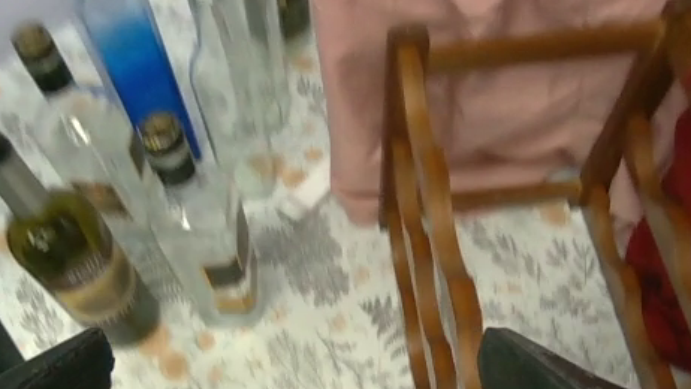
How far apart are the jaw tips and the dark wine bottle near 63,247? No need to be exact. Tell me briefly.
I'd put it at 39 centimeters.
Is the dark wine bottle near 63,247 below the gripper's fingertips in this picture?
No.
